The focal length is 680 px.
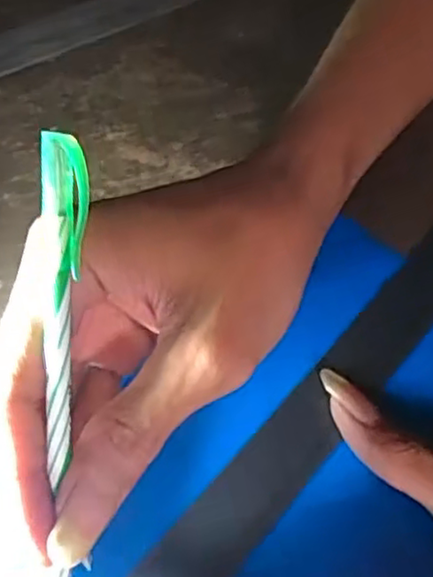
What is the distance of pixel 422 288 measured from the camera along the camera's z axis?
0.274 m

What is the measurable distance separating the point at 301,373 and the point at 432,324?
0.054 m

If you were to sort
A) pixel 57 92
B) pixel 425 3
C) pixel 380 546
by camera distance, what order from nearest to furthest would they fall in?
pixel 380 546 < pixel 425 3 < pixel 57 92

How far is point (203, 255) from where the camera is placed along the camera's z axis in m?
0.194

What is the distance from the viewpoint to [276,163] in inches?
8.60

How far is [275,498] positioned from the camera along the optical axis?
9.31 inches

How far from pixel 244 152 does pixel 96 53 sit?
0.325 feet

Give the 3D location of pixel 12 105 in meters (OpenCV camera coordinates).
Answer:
(-0.098, -0.088, 0.315)

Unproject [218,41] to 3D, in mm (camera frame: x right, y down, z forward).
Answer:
(1, -127, 338)

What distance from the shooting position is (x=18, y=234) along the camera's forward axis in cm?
28.3

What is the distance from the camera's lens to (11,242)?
0.922 ft

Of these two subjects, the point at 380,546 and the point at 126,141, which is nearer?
the point at 380,546

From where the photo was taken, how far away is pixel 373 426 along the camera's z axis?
0.774 ft

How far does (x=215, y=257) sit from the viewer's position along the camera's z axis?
19.5cm

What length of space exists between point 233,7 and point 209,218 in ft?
0.654

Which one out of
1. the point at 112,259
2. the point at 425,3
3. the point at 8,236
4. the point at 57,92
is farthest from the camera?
the point at 57,92

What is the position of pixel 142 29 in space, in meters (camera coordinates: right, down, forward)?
(-0.039, -0.136, 0.342)

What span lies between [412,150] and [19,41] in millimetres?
202

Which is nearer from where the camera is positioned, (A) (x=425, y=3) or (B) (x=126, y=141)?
(A) (x=425, y=3)

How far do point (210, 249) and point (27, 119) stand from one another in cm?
16.2

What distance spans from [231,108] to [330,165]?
0.105 meters

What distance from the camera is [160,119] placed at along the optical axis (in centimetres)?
31.4
